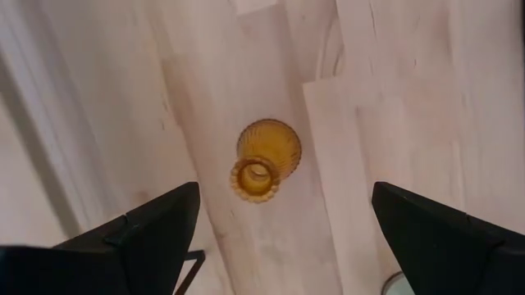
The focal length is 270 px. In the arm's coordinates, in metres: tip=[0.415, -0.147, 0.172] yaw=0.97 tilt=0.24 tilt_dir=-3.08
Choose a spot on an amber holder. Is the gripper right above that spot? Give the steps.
Amber holder: at (262, 160)
Spot straight below the gripper: (299, 141)
Offset right in the image ≈ -0.027 m
Offset up in the image ≈ -0.004 m
Image right, in the arm's axes = (cos(yaw), sin(yaw)) = (cos(0.97), sin(0.97)) = (0.565, 0.825)
Image up, in the arm's axes = (-sin(yaw), cos(yaw)) = (-0.825, 0.565)
Move = offset right × image right + offset up × image up = -0.027 × (0.565, 0.825) + (-0.004) × (-0.825, 0.565) = (-0.012, -0.025) m
New position = tip + move = (0.415, -0.147) + (-0.012, -0.025) = (0.403, -0.172) m
Length of the move = √((-0.012)² + (-0.025)²) = 0.028 m
Lined up (within 0.02 m)? 0.028 ≥ 0.02, so no
